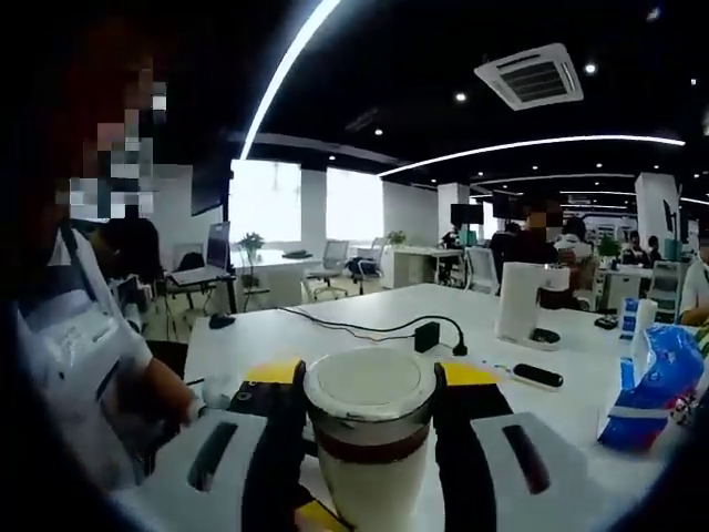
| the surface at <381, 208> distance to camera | 627.1 centimeters. |
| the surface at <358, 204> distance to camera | 594.8 centimeters. |
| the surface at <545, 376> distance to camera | 32.4 centimeters. |
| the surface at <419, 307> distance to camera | 89.0 centimeters. |
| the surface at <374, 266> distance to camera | 330.6 centimeters. |
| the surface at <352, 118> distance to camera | 345.5 centimeters. |
